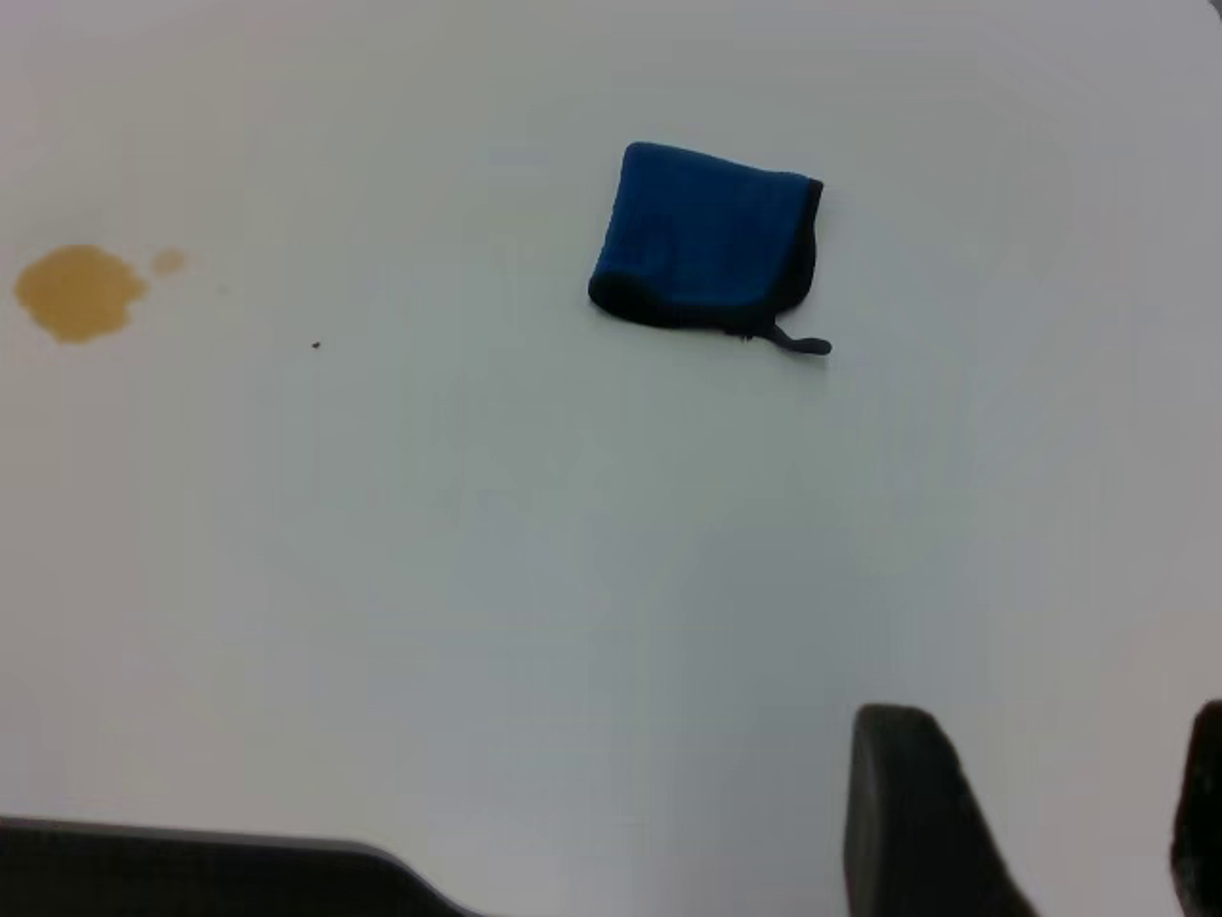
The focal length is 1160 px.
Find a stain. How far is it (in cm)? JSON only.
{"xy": [79, 291], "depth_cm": 60.0}
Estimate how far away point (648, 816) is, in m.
0.461
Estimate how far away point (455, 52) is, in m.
0.706
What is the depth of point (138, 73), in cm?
68.9
